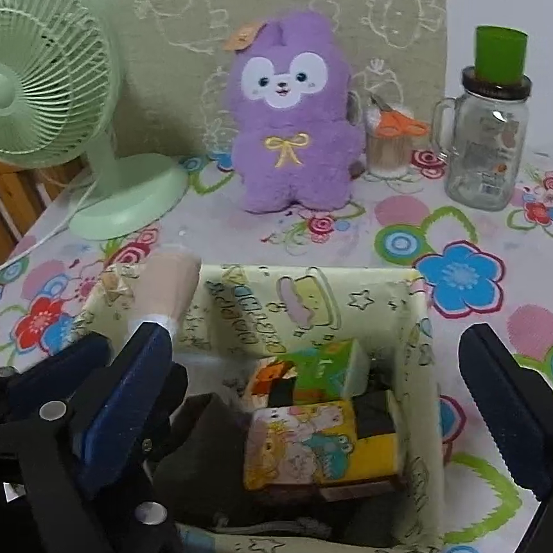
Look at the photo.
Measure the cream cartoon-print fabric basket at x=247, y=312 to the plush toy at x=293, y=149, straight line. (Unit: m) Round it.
0.20 m

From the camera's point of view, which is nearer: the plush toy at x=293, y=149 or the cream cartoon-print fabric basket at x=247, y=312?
the cream cartoon-print fabric basket

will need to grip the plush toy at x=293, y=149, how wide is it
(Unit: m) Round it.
0.12 m

